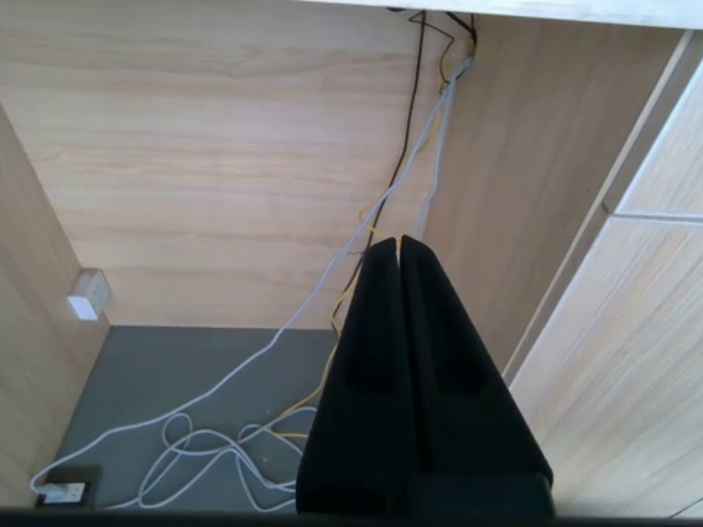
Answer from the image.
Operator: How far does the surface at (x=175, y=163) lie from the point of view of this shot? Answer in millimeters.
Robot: 863 millimeters
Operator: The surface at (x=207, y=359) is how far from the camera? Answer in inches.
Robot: 43.9 inches
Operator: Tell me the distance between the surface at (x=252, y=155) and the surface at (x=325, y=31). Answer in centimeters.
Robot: 24.7 centimeters
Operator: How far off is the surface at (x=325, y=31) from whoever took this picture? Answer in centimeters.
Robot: 70.7 centimeters
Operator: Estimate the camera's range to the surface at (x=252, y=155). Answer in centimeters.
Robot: 85.1 centimeters
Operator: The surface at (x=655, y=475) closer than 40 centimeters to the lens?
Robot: No
